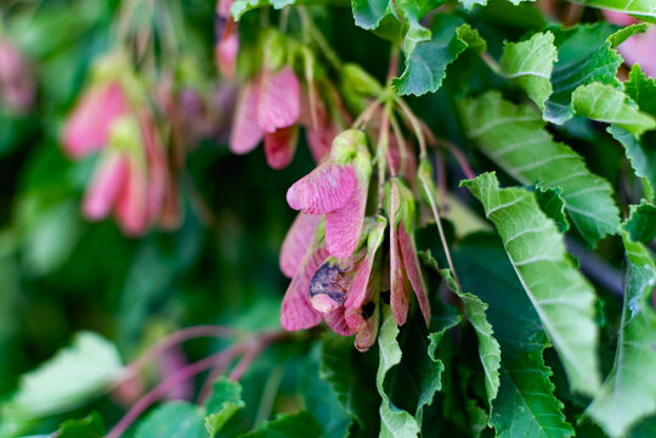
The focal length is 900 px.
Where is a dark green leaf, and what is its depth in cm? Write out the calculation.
Location: (546, 278)
Edge pixels: (492, 173), (599, 385)
Size in the image = √((599 − 492)² + (385 − 173)²) = 237 px
Actual size ≈ 3.9 cm
Distance from the camera = focal length × actual size / size in the image = 900 × 3.9 / 237 = 14.8 cm
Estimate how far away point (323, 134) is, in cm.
18.8
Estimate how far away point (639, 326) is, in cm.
15.3
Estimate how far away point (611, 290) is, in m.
0.21
